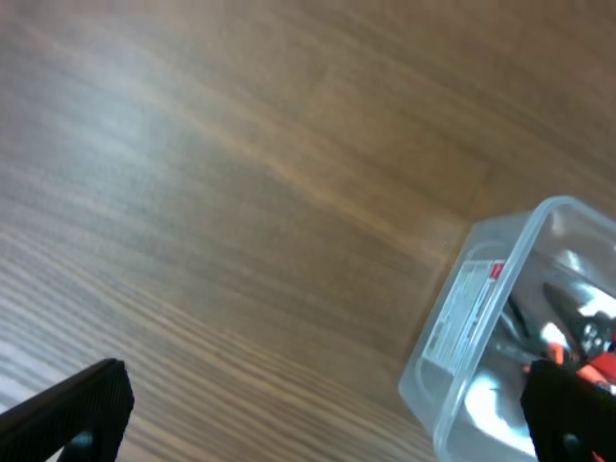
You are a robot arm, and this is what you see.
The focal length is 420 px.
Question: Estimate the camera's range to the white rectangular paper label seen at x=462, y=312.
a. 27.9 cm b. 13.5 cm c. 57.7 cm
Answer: a

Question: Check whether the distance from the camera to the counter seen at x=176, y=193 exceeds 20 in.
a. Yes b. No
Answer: b

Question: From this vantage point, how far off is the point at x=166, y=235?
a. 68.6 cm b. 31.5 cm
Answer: b

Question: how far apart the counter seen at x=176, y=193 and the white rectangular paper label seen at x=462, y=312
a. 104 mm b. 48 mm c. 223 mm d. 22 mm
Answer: c

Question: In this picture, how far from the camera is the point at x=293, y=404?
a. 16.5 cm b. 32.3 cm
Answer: b

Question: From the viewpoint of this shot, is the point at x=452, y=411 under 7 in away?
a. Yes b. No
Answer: b

